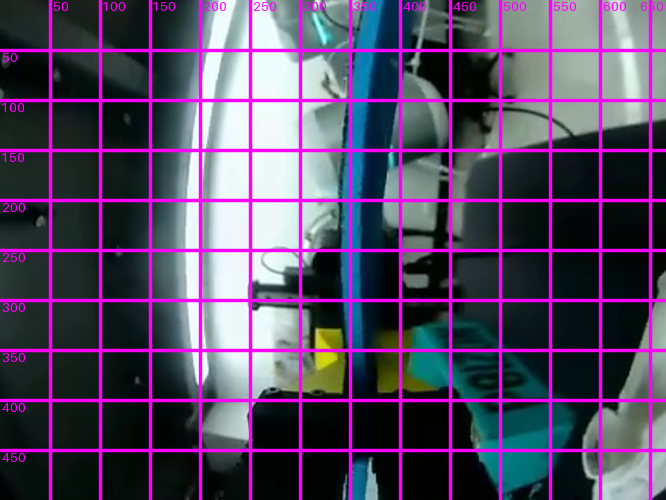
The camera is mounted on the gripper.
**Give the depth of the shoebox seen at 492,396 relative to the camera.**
Around 40 cm

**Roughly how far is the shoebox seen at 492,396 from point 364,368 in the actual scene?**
Around 43 cm

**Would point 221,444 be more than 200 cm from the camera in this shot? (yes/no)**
Yes

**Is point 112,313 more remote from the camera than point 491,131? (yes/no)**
Yes

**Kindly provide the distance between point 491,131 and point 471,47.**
Around 97 cm

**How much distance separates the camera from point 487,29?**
Around 200 cm

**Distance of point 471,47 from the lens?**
Around 234 cm

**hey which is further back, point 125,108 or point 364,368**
Point 125,108

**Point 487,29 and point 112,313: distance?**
Around 439 cm

